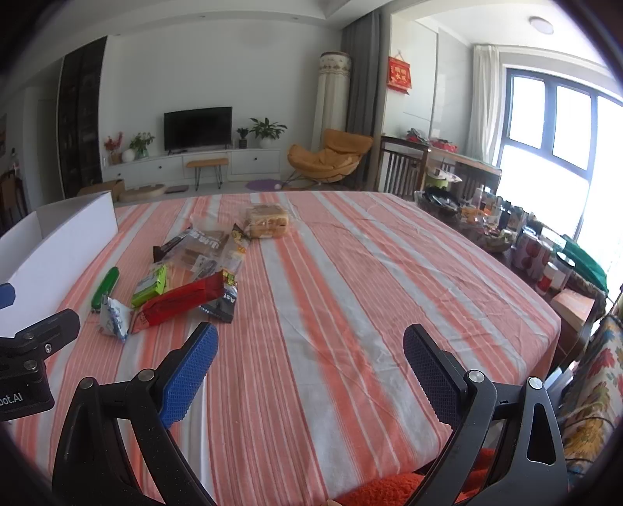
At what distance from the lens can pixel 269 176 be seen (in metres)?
2.834

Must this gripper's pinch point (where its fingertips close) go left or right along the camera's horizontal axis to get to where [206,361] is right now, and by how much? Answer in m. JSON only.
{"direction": "left", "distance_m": 0.044}

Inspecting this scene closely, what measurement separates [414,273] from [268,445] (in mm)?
338

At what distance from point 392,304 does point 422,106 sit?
2967mm

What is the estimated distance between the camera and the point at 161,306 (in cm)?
22.6

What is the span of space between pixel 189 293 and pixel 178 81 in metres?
3.169

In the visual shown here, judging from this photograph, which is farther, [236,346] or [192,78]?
[192,78]

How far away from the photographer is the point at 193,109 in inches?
88.35

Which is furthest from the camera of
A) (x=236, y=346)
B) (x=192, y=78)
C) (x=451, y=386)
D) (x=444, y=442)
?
(x=192, y=78)

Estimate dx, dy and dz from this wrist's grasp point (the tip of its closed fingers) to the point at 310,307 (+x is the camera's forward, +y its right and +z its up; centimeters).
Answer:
(16.7, 0.2, -2.6)

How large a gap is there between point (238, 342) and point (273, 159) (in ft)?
9.349

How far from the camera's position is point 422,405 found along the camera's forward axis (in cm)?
17.8

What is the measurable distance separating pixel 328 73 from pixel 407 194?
5.727 feet

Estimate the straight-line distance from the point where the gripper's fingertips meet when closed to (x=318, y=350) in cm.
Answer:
12.6

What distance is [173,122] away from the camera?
2235 mm

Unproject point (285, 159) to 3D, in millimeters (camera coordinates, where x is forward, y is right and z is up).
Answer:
(2802, -275, 1218)

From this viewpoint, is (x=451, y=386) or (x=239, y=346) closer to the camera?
(x=451, y=386)

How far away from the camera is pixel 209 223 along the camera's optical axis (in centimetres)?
48.6

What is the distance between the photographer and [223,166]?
259.3 centimetres

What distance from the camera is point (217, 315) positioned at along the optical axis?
0.258 metres

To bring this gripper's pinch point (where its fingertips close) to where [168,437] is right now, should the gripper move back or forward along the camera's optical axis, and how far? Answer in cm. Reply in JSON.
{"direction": "back", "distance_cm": 9.1}

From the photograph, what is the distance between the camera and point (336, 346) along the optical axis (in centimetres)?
24.4

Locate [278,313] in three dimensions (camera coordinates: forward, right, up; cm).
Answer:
(28.1, -3.5, -6.8)

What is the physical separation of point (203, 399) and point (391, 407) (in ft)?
0.561

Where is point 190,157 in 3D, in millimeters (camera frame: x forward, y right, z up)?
(2412, -1391, 1175)

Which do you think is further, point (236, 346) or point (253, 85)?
point (253, 85)

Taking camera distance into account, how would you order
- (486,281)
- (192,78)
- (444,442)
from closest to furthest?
1. (444,442)
2. (486,281)
3. (192,78)
